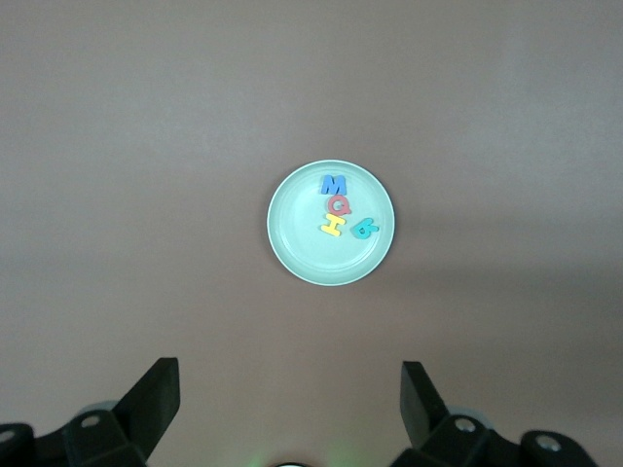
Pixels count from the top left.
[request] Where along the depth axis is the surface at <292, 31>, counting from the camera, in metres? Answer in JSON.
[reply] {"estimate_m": 0.567}
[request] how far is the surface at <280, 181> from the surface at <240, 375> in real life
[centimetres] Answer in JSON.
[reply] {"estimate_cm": 35.1}
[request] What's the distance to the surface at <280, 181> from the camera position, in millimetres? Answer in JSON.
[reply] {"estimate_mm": 608}
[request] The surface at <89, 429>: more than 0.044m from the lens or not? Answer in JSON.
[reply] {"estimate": true}
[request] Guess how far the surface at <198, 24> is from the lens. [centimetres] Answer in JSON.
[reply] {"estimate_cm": 56.9}
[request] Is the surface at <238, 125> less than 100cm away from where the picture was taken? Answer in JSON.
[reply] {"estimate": true}
